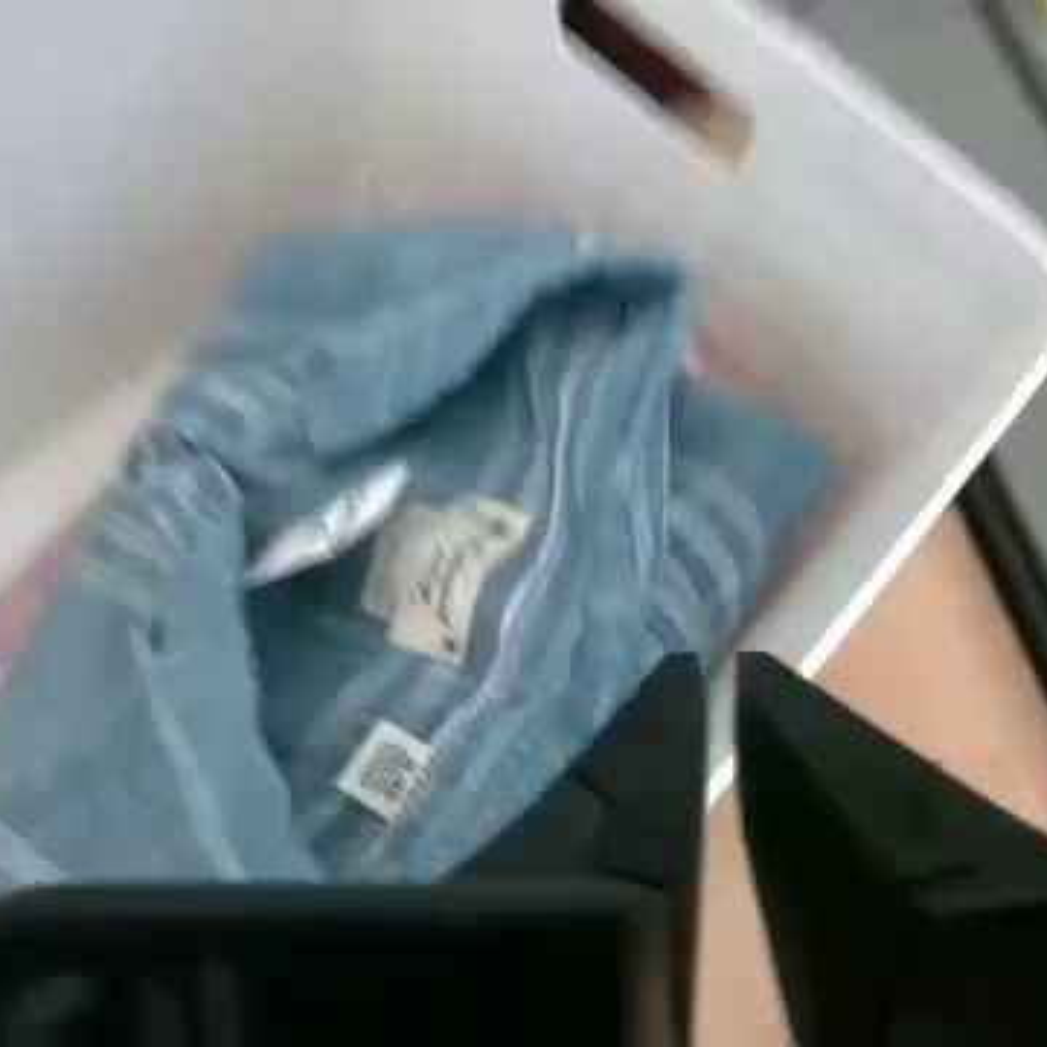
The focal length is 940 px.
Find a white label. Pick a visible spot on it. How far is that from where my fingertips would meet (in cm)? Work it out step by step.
Where the fingertips would meet: at (711, 689), depth ≈ 10.9 cm
White label: at (446, 548), depth ≈ 27.8 cm
Ahead = object depth - fingertip depth = 27.8 - 10.9 = 16.9 cm
Right of the fingertips ≈ -6.2 cm
Down from the fingertips ≈ -1.3 cm
Straight-line distance = √(ahead² + right² + down²) = √(16.9² + (-6.2)² + (-1.3)²) = 18.0 cm
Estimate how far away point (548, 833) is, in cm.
6.4
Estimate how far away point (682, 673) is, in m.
0.10
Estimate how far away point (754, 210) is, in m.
0.28
